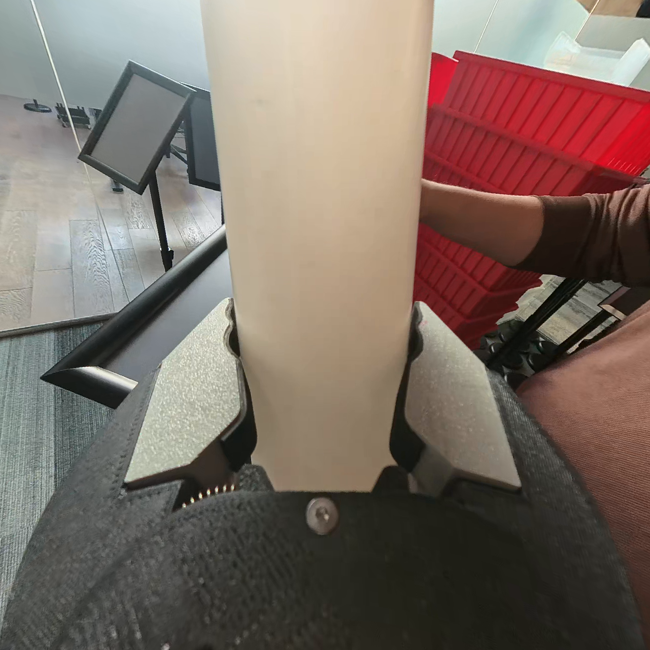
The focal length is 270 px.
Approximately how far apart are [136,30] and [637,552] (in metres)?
1.522

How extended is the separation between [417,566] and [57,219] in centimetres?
279.1

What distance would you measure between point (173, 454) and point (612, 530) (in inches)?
11.33

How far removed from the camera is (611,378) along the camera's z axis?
0.243m

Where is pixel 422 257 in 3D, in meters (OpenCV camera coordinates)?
(0.283, -0.196, 0.791)

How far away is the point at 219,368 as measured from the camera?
0.088 m

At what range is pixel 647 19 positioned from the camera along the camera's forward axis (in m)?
1.592

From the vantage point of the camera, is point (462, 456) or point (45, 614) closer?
point (45, 614)

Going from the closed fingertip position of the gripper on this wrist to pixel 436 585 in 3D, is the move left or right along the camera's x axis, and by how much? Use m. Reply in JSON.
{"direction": "right", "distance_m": 0.017}

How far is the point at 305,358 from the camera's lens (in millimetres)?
89

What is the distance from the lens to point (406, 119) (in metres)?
0.074

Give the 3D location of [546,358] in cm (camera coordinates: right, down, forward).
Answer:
(168.3, 25.5, 206.8)

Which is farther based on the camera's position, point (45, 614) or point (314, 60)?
point (314, 60)

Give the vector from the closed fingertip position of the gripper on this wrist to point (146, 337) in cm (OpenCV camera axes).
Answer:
(-16.4, 2.6, 9.8)

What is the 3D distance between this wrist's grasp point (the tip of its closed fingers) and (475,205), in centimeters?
29.7

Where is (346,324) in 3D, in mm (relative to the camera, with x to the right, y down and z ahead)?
(7, 0, 86)

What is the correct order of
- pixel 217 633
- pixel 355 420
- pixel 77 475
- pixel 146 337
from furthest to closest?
1. pixel 146 337
2. pixel 355 420
3. pixel 77 475
4. pixel 217 633

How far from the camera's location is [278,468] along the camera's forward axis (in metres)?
0.108

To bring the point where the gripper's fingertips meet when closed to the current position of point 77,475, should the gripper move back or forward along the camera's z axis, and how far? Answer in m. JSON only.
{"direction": "back", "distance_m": 0.093}

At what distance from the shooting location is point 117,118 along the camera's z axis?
766 mm

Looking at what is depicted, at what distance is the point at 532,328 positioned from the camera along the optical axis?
1.470 m

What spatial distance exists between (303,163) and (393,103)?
0.028 metres

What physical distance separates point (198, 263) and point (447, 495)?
339 millimetres

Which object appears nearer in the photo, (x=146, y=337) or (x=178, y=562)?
(x=178, y=562)

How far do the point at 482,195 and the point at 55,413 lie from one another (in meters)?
1.554

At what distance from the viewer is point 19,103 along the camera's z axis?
326.3cm

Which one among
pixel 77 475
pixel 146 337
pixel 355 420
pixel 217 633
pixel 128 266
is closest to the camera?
pixel 217 633
